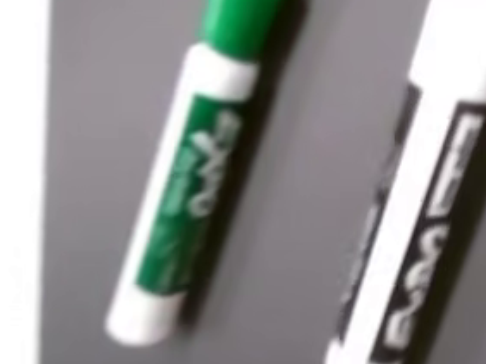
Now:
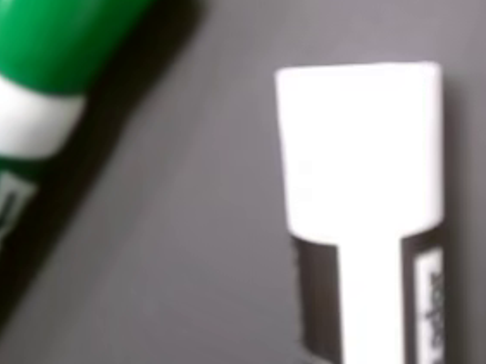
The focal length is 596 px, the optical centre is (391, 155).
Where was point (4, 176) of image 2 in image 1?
[224, 114]
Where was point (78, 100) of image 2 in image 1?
[257, 64]
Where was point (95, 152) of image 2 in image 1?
[268, 100]
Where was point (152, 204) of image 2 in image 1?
[302, 122]
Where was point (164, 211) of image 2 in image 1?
[309, 125]
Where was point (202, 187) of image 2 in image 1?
[327, 103]
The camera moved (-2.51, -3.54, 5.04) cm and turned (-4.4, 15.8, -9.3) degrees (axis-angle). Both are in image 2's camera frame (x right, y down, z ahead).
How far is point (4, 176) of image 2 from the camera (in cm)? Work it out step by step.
Same point in image 1: (224, 114)
Lens distortion: small
Corrected for the turn = (224, 114) rotated by (4.4, -15.8, 9.3) degrees = (39, 14)
Disparity in y = 14 - 176 = -162 px
Pixels from centre = 14 - 155 = -141 px
Depth = (focal length * move down - pixels from centre * move ahead) / disparity = (596 * (-3.54) - (-141) * 5.04) / (-162) = (-2109.84 - (-710.64)) / (-162) = -1399.2 / (-162) = 8.6 cm
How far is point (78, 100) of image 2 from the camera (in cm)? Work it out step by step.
Same point in image 1: (257, 64)
Lens distortion: small
Corrected for the turn = (257, 64) rotated by (4.4, -15.8, 9.3) degrees = (88, -34)
Disparity in y = -34 - 100 = -134 px
Pixels from centre = -34 - 155 = -189 px
Depth = (focal length * move down - pixels from centre * move ahead) / disparity = (596 * (-3.54) - (-189) * 5.04) / (-134) = (-2109.84 - (-952.56)) / (-134) = -1157.28 / (-134) = 8.6 cm
